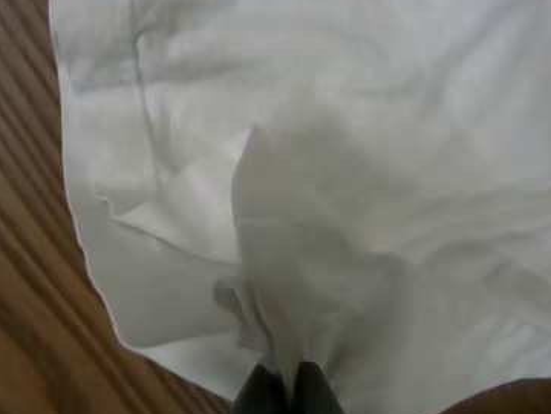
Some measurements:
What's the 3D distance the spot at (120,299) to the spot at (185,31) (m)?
0.110 meters.
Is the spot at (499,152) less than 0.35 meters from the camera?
Yep.
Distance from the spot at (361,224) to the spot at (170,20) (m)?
0.112 meters.
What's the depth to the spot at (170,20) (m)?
0.185 meters.
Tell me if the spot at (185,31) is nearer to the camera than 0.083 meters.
Nope.
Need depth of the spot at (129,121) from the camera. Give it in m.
0.192 meters.
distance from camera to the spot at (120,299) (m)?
0.206 meters.
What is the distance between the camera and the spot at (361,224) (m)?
0.215 meters.
